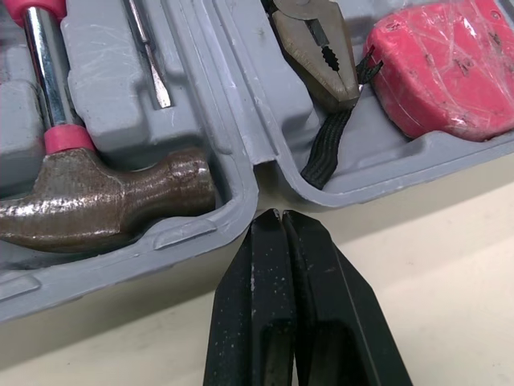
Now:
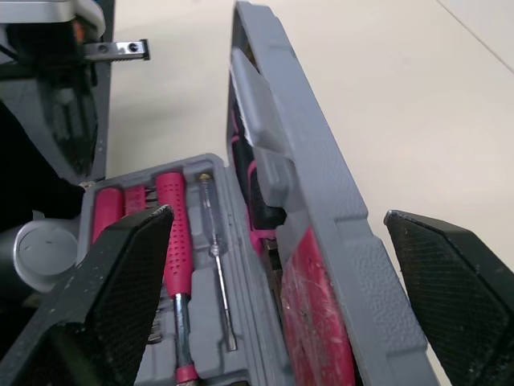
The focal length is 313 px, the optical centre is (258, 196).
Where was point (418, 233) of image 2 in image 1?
on the gripper
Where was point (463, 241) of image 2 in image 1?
on the gripper
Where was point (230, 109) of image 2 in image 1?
out of view
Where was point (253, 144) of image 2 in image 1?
out of view
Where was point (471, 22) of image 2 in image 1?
out of view
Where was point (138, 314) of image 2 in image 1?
on the gripper
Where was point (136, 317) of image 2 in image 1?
on the gripper
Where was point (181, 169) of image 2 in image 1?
out of view
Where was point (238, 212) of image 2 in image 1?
out of view
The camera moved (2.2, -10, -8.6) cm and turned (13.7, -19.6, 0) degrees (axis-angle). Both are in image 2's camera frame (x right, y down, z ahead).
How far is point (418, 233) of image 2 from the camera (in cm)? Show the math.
In image 1: it moves with the camera, so can't triangulate
Depth by eye ≈ 8.0 cm
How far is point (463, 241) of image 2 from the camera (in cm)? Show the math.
In image 1: it moves with the camera, so can't triangulate
Depth by eye ≈ 6.9 cm
